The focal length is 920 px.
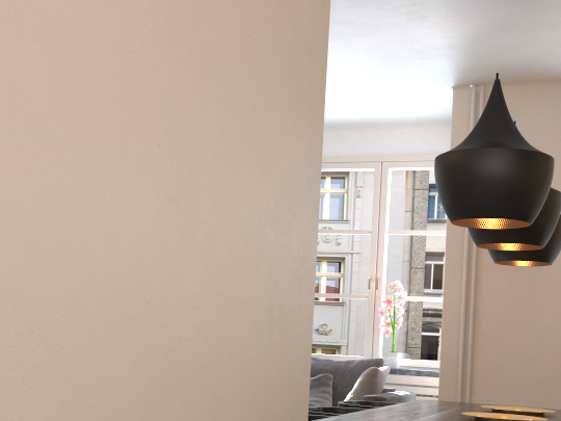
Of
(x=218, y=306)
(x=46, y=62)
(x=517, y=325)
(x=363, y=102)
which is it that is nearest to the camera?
(x=46, y=62)

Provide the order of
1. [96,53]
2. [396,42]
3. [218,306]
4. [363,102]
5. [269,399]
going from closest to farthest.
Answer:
[96,53], [218,306], [269,399], [396,42], [363,102]

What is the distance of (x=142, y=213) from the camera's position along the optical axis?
2.69 feet

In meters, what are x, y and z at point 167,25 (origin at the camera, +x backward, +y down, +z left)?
(-0.87, -0.17, 0.10)

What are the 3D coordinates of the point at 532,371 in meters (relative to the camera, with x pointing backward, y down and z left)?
(-6.03, 1.06, -1.66)

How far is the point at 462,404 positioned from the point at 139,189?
4.31m

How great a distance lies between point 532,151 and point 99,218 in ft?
8.51

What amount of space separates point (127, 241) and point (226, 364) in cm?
26

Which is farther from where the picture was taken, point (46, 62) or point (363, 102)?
point (363, 102)

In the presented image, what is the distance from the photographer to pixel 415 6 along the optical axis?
5079 mm

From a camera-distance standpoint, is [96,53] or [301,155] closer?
[96,53]

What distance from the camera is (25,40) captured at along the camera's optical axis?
0.66m

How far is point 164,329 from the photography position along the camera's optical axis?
858mm

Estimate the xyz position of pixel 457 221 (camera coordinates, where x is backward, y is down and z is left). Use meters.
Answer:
(-3.40, 0.04, -0.65)

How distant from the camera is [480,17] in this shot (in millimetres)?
5186

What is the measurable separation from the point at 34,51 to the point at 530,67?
567 centimetres

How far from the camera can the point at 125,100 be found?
0.79 metres

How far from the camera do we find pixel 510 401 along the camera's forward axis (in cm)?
605

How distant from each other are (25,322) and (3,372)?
42 mm

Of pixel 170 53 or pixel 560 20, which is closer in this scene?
pixel 170 53

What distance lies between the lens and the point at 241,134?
3.42 ft

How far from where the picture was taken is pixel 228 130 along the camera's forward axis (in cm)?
101

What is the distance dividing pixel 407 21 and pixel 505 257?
5.12ft
